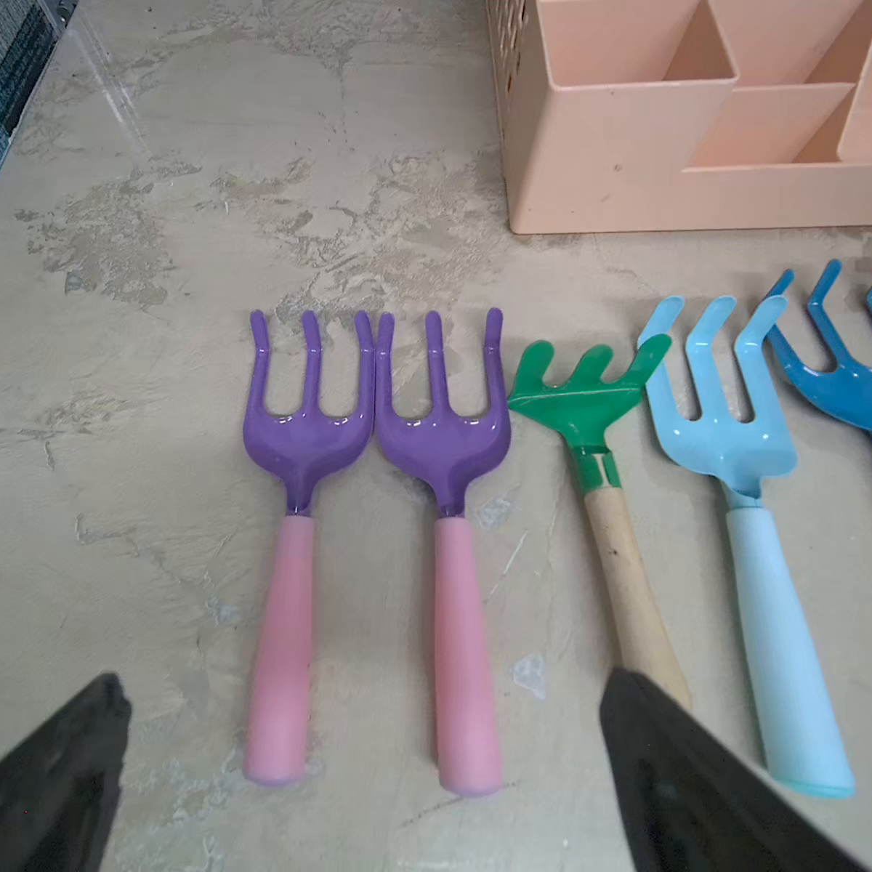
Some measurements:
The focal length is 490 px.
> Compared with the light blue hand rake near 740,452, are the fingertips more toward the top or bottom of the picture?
Bottom.
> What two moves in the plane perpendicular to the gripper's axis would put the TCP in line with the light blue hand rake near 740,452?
Right 7.3 in, down 1.4 in.
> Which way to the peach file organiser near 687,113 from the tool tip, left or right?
Right.
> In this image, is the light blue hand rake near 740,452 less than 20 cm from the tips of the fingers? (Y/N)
N.
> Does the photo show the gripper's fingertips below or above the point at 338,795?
Above.
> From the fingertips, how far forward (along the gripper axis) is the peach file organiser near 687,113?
Around 8.2 in.
